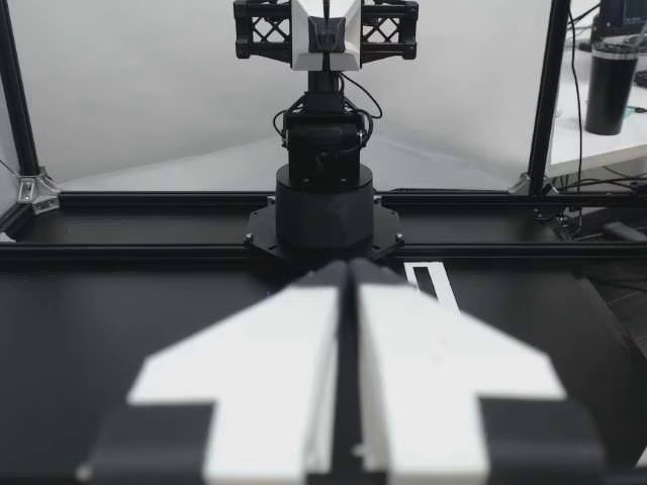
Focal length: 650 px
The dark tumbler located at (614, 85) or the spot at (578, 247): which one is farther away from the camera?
dark tumbler located at (614, 85)
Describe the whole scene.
A blurry white and black gripper fills the lower foreground, above a dark work surface. Across from it, a black robot arm stands on a base fixed to a black metal frame, with a pale backdrop behind it. On the right, outside the frame, there is a white table with a dark tumbler and some cables.
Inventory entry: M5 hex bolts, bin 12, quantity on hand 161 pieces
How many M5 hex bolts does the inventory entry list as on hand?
The entry lists 161 pieces on hand.
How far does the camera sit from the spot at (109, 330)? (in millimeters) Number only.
627
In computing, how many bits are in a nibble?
Four bits
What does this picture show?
It shows a black robot arm mounted on a dark framed workstation, seen from between the white and black jaws of a gripper.
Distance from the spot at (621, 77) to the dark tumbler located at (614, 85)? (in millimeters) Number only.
18
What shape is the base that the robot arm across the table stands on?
The base is a round, squat cylinder.
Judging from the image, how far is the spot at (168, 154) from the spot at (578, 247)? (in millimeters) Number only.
615
